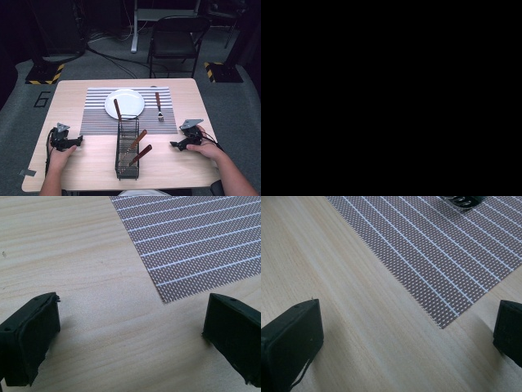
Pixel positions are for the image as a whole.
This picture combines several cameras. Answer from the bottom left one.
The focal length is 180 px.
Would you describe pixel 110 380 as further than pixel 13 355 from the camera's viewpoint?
Yes

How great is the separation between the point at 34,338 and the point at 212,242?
0.13 m

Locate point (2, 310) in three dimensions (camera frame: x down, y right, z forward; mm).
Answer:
(10, -77, 100)

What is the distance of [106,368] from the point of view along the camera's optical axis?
0.299ft

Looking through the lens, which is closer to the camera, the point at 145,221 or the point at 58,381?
the point at 58,381

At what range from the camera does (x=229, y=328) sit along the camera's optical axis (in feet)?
0.25

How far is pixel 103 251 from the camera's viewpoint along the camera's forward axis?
12.5cm

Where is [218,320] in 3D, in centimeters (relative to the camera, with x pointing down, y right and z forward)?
(1.2, 3.9, 8.2)

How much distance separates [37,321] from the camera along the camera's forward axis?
0.07m

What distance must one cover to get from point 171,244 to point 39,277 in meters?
0.10

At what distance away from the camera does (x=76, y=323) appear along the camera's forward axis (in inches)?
3.95

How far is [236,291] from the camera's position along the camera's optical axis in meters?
0.12

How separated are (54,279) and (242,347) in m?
0.10

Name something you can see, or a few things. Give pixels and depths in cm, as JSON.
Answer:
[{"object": "mat", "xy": [205, 241], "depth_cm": 13.4}]

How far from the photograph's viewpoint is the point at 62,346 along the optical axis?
9.4 cm

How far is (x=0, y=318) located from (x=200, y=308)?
119 mm

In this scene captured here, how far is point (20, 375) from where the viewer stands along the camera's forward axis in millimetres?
60

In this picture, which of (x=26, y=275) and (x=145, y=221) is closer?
(x=26, y=275)
